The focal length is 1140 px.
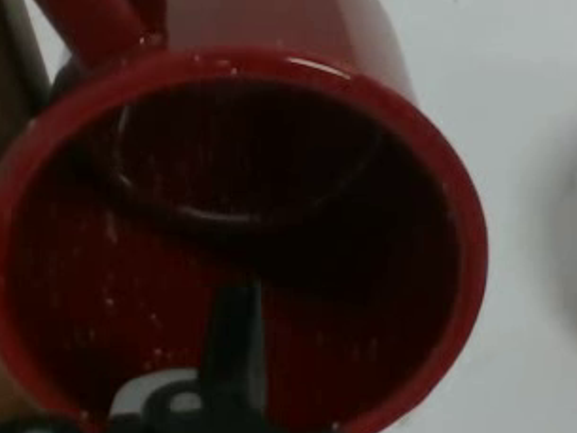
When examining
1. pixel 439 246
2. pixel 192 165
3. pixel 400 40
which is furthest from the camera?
pixel 400 40

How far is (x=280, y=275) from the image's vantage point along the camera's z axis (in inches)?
11.81

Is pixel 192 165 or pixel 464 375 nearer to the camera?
pixel 192 165

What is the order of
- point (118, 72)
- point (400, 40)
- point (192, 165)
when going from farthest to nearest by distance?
point (400, 40)
point (192, 165)
point (118, 72)

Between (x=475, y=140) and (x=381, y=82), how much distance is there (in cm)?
32.3

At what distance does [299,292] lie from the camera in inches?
11.67

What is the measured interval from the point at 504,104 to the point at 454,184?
0.326 meters

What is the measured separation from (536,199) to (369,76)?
320mm

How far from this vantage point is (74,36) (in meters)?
0.221

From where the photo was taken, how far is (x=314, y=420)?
265mm

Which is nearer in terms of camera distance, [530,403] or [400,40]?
[530,403]

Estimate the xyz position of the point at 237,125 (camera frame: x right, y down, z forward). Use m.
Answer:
(-0.013, -0.024, 0.299)

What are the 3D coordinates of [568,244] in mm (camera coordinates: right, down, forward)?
(123, 13, 503)

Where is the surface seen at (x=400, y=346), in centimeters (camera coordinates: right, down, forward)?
(2.6, 3.0, 26.4)

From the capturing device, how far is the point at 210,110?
29.7 centimetres

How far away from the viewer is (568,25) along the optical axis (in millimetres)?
555

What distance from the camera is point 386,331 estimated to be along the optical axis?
271mm

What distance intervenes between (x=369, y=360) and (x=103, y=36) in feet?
0.333

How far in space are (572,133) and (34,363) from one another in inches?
14.00

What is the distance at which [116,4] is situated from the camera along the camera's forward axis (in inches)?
8.58

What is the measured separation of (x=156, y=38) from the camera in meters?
0.218

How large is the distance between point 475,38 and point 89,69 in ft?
1.173
